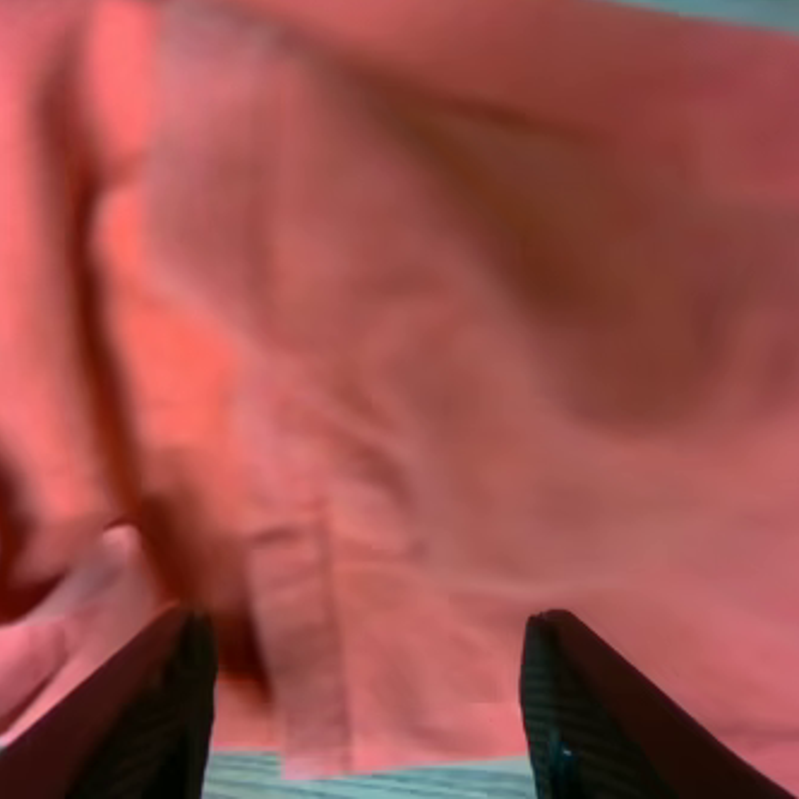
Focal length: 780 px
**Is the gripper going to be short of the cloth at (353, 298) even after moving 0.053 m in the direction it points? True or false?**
True

